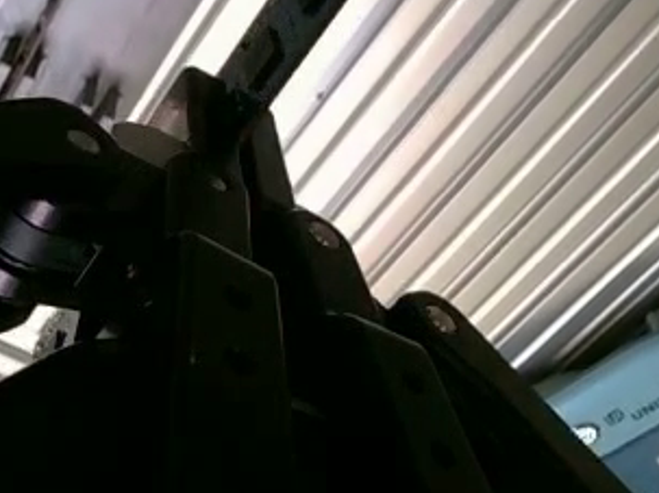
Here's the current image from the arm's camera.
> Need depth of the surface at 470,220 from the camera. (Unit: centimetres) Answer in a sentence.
The distance from the camera to the surface at 470,220 is 42.4 cm.
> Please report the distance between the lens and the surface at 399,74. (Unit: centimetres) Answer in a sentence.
The camera sees the surface at 399,74 at a depth of 37.2 cm.
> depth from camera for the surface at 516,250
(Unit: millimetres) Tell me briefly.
The surface at 516,250 sits 437 mm from the camera.
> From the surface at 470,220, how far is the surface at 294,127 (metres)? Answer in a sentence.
The direct distance between the surface at 470,220 and the surface at 294,127 works out to 0.100 m.
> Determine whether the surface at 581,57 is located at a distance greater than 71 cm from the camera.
no
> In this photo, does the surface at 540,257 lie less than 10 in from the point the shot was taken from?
no
